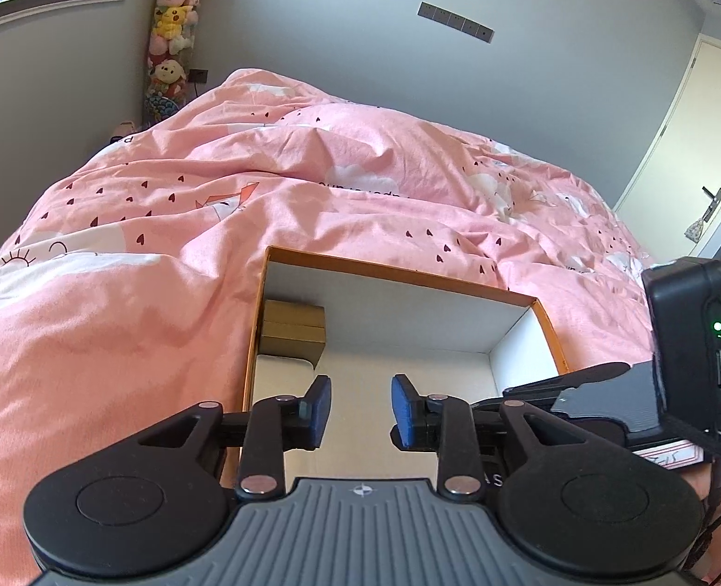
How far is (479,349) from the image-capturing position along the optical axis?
428 mm

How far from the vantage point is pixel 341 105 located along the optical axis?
27.02 inches

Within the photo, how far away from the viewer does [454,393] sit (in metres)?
0.381

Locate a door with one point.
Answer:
(686, 130)

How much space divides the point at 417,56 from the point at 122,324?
6.322 feet

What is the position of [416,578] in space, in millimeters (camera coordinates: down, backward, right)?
(40, -36, 8)

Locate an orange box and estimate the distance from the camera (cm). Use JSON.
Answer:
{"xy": [398, 272], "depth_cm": 31.8}

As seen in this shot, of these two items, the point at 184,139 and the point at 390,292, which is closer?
the point at 390,292

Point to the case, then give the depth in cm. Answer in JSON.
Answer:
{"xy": [277, 376], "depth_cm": 30.0}

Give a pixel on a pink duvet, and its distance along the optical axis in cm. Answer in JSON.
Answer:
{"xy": [221, 213], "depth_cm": 43.3}

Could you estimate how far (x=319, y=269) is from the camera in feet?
1.009

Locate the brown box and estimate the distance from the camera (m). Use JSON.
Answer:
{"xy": [293, 332], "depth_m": 0.304}

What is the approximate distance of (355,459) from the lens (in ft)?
0.969

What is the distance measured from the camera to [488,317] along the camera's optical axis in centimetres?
37.7

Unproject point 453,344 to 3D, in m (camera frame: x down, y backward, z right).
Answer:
(0.063, -0.414, 0.115)

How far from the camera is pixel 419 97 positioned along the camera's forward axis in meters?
1.722

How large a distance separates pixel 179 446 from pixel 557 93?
7.684 ft

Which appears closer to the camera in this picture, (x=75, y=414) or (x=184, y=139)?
(x=75, y=414)

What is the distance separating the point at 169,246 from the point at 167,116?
1.715 m

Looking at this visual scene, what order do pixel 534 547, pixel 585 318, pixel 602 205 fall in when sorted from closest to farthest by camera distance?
pixel 534 547 < pixel 585 318 < pixel 602 205

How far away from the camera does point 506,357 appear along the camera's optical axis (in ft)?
1.305

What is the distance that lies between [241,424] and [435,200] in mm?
622
